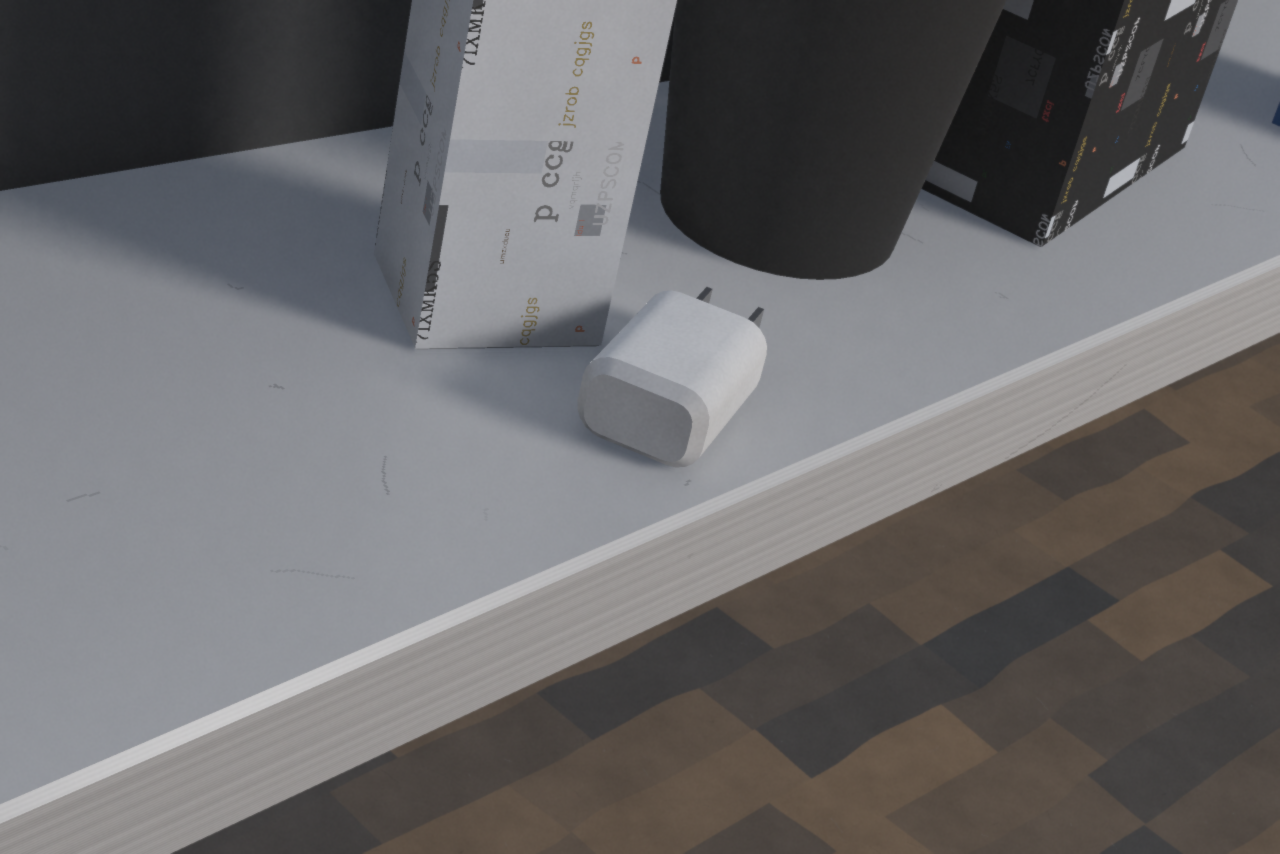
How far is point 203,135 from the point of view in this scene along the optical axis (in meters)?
0.558

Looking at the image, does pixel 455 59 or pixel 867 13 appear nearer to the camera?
pixel 455 59

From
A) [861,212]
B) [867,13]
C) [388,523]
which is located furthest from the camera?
[861,212]

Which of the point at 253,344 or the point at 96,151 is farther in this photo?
the point at 96,151

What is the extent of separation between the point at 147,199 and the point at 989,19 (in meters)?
0.197

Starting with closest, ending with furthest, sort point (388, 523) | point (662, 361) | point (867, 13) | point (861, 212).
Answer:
point (388, 523)
point (662, 361)
point (867, 13)
point (861, 212)

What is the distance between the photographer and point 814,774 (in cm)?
169.8

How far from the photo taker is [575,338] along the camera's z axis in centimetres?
52.2

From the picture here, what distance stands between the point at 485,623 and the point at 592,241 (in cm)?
10.0

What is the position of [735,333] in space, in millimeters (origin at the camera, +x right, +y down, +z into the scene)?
(20, -20, 503)

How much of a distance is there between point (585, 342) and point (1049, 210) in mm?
144

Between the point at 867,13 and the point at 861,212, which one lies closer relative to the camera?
the point at 867,13

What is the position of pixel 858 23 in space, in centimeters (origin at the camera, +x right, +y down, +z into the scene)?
(4.8, -8.9, 52.2)

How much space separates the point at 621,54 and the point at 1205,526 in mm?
1669

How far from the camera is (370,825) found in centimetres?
157.0

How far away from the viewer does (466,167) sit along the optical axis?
48.7cm

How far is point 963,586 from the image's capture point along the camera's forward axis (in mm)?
1923

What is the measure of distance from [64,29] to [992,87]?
0.229m

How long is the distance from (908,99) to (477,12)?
119 mm

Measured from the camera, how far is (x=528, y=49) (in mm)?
475

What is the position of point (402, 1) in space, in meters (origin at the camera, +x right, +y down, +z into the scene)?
(-0.058, -0.103, 0.572)

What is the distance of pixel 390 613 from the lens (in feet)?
1.431

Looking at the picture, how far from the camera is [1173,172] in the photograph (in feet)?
2.166
